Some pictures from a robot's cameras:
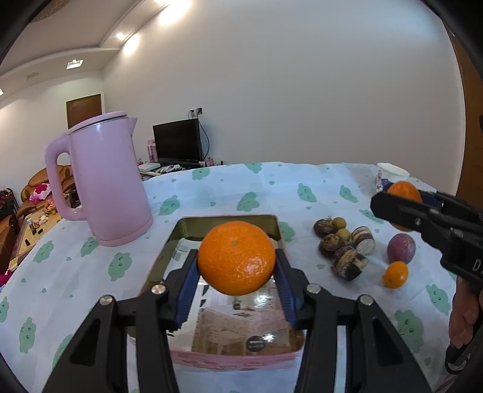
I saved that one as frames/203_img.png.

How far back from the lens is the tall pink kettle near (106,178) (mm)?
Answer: 244 mm
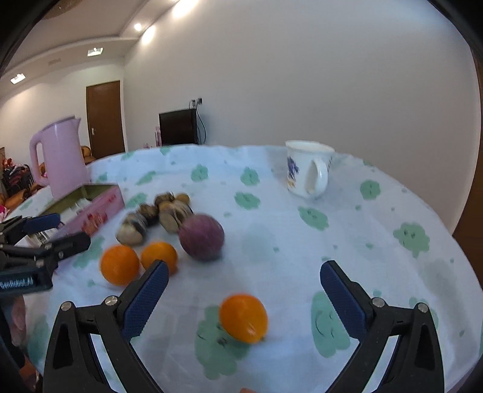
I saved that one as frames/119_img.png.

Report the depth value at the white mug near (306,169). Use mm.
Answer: 314 mm
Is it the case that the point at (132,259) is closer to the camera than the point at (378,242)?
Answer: yes
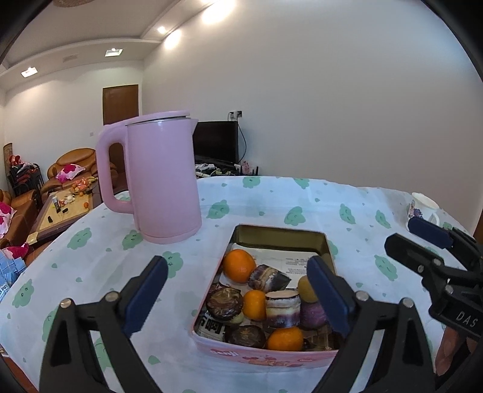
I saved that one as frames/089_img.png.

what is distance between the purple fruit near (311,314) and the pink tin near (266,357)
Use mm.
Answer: 63 mm
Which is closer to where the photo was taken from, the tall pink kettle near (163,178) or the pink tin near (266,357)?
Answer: the pink tin
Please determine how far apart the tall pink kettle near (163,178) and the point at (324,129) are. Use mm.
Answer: 1370 mm
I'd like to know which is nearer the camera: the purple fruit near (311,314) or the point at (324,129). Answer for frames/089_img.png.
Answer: the purple fruit near (311,314)
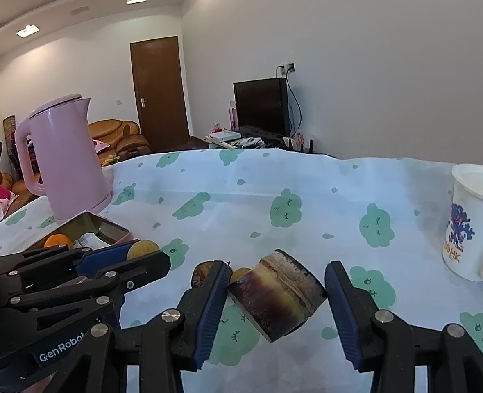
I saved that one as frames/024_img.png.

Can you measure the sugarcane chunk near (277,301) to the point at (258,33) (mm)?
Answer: 2287 mm
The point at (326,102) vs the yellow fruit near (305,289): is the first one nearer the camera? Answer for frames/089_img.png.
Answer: no
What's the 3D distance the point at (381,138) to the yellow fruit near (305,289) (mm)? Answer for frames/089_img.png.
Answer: 1371 mm
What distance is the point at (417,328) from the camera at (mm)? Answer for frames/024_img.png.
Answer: 62 mm
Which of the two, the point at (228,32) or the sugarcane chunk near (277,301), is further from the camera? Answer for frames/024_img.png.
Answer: the point at (228,32)
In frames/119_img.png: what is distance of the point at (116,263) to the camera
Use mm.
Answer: 145 mm
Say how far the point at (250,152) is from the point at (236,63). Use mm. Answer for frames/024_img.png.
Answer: 2339 mm
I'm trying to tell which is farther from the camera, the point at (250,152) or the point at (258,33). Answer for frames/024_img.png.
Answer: the point at (258,33)
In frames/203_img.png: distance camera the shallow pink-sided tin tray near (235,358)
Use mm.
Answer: 94 mm
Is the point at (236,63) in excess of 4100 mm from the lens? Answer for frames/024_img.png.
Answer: no
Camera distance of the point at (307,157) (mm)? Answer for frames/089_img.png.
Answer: 1420 mm
